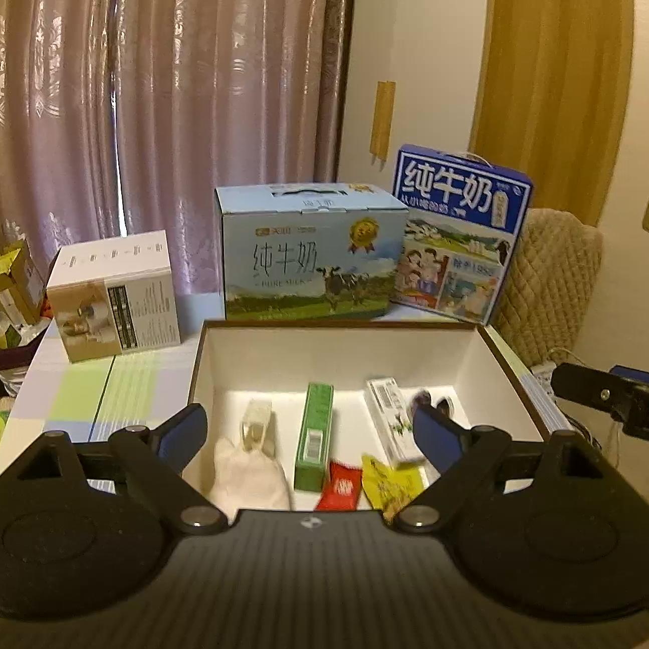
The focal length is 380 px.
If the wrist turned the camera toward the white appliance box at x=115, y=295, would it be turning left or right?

left

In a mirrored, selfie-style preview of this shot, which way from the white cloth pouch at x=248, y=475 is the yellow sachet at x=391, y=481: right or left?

left

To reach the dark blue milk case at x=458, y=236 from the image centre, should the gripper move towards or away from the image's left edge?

away from

